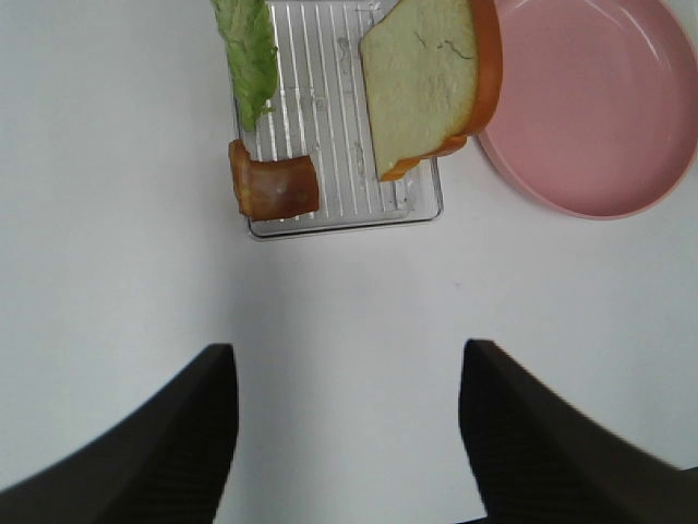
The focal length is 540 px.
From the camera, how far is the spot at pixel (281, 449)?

Somewhere near 37.5 centimeters.

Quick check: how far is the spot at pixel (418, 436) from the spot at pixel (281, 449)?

Around 10.1 centimeters.

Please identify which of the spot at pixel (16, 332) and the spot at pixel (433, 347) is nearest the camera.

It's the spot at pixel (16, 332).

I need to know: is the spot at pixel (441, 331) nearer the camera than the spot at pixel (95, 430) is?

no

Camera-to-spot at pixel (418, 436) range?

39.9 centimeters.

